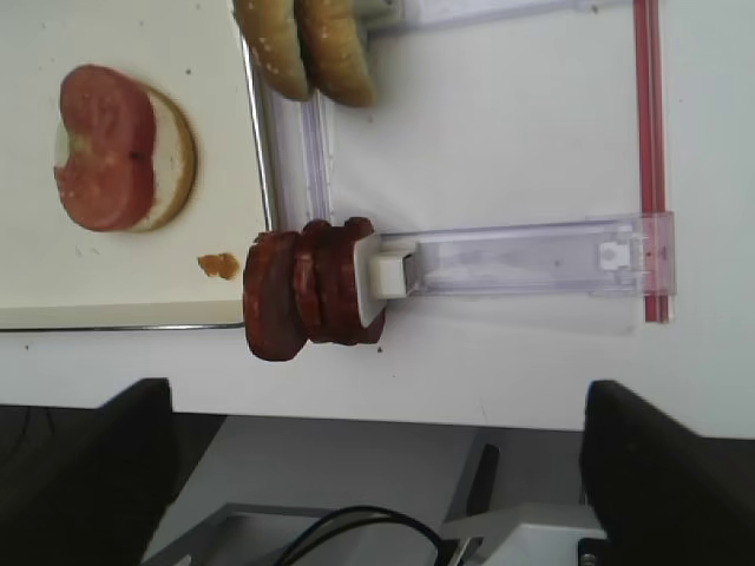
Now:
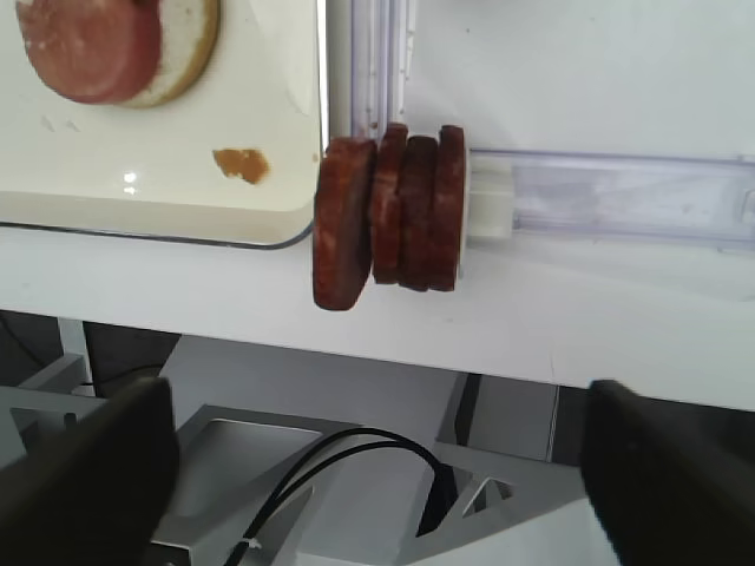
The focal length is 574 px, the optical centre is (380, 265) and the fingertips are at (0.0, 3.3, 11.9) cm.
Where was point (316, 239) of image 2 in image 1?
[245, 302]
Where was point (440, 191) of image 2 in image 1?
[343, 263]
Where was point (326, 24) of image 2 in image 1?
[265, 157]
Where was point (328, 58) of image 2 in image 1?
[270, 180]
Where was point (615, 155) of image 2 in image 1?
[493, 227]
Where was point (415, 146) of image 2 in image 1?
[329, 234]
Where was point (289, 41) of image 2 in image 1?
[246, 172]
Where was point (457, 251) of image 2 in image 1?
[357, 306]
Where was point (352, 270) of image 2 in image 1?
[283, 328]
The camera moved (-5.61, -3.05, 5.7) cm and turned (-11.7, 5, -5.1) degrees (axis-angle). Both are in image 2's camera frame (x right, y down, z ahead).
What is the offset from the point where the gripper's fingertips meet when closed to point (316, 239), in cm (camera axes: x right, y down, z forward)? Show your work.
Match in image 1: (245, 302)
Lens distortion: small
Corrected for the turn = (245, 302) rotated by (11.7, -5, 5.1) degrees = (192, 169)
Disparity in x = 192 − 316 = -124 px
Pixels from centre = 192 − 380 = -188 px
Depth = (focal length × move right − pixels from centre × move ahead) / disparity = (574 × (-5.61) − (-188) × 5.7) / (-124) = (-3220.14 − (-1071.6)) / (-124) = -2148.54 / (-124) = 17.3 cm
Right of the camera = (x − centre x) × depth / focal length = (316 − 380) × 17.3 / 574 = -1.9 cm
Down from the camera = (y − centre y) × depth / focal length = (239 − 265) × 17.3 / 574 = -0.8 cm
From the fingertips = (right, down, depth) − fingertips = (-1.9, -0.8, 17.3) − (0.0, 3.3, 11.9) = (-1.9, -4.1, 5.4) cm
Would the fingertips close on that exact spot? no
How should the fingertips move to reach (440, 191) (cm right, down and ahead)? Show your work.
Match in image 1: (343, 263)
Lens distortion: small
Corrected for the turn = (343, 263) rotated by (11.7, -5, 5.1) degrees = (296, 138)
Disparity in x = 296 − 440 = -144 px
Pixels from centre = 296 − 380 = -84 px
Depth = (focal length × move right − pixels from centre × move ahead) / disparity = (574 × (-5.61) − (-84) × 5.7) / (-144) = (-3220.14 − (-478.8)) / (-144) = -2741.34 / (-144) = 19.0 cm
Right of the camera = (x − centre x) × depth / focal length = (440 − 380) × 19.0 / 574 = 2.0 cm
Down from the camera = (y − centre y) × depth / focal length = (191 − 265) × 19.0 / 574 = -2.4 cm
From the fingertips = (right, down, depth) − fingertips = (2.0, -2.4, 19.0) − (0.0, 3.3, 11.9) = (2.0, -5.7, 7.1) cm
Would the fingertips close on that exact spot? no
